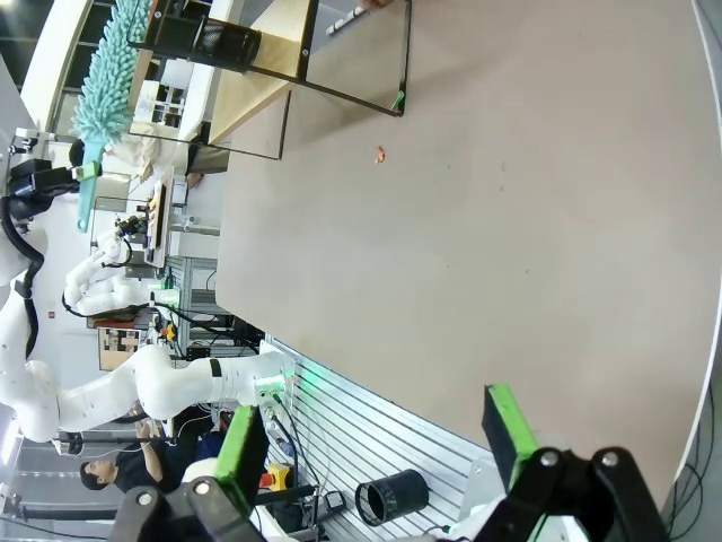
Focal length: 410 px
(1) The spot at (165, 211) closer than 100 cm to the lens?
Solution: no
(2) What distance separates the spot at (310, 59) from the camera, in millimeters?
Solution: 764
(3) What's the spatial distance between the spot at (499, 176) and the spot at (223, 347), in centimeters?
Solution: 253.4
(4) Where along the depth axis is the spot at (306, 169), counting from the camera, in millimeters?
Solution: 738
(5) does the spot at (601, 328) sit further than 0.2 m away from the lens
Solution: yes
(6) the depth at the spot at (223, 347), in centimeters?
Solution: 261.7
